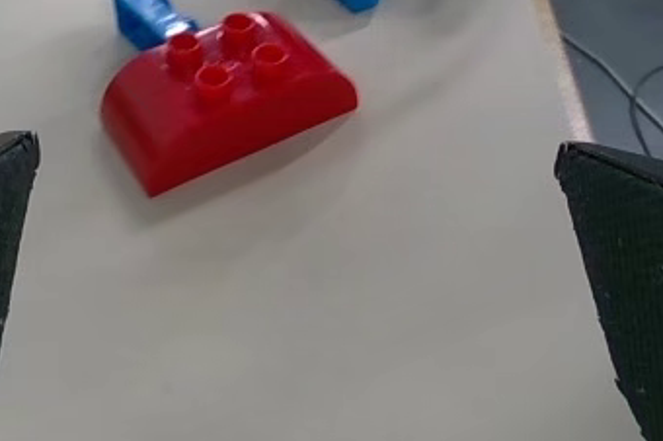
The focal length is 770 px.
### If you kept only the pixel columns with index below width / 2, would the red block seen at (x=217, y=94) still be visible?
Yes.

### If the red block seen at (x=217, y=94) were slid sideways to the nearer side edge of the photo, which edge would it reach, left or right?
Left.

